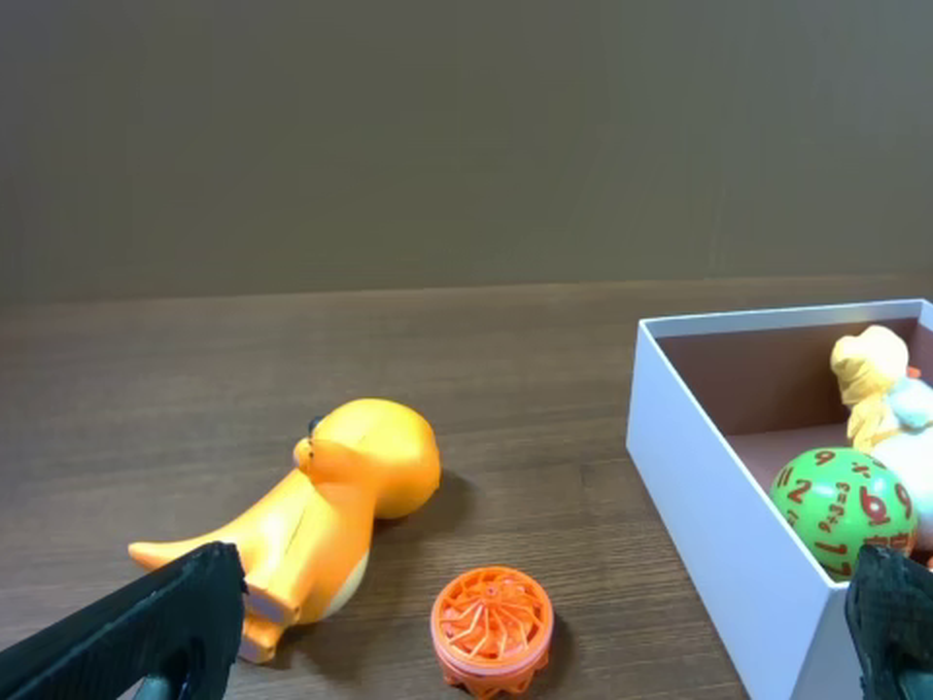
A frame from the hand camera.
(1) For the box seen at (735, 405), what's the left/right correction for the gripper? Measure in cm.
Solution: right: 11.9
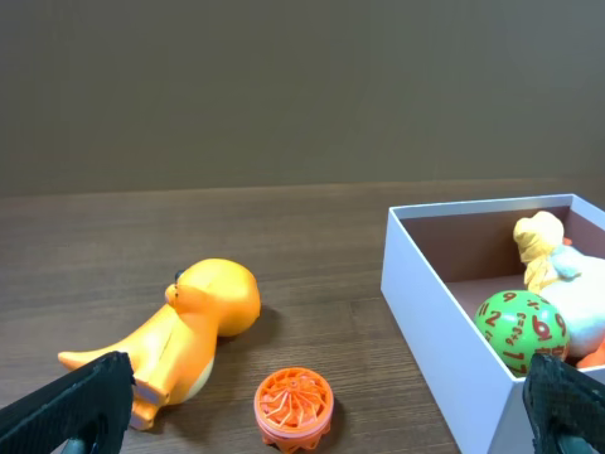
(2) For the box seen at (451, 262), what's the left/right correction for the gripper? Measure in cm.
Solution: right: 11.9
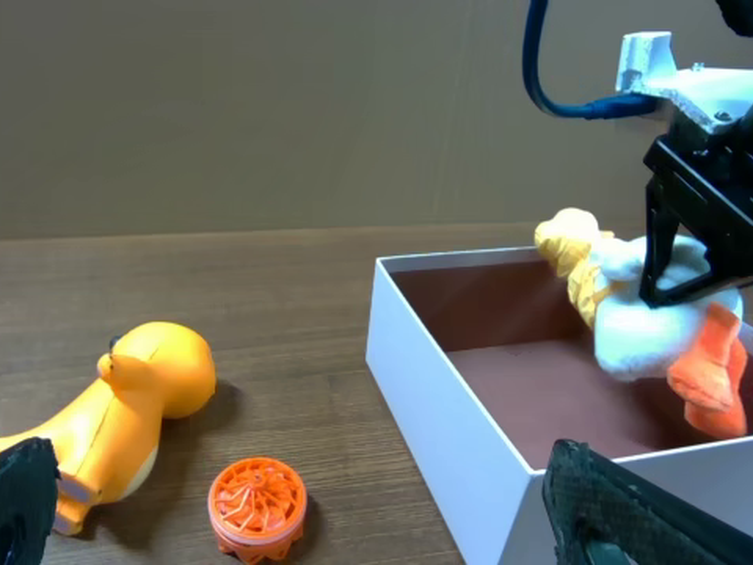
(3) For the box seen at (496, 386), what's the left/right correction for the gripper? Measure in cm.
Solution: right: 14.5
